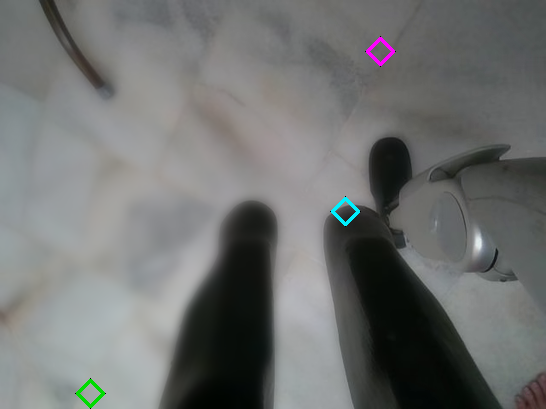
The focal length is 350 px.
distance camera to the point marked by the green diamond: 74.3 cm
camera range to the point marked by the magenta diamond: 54.5 cm
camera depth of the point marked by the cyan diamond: 10.4 cm
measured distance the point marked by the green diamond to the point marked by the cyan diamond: 86.9 cm
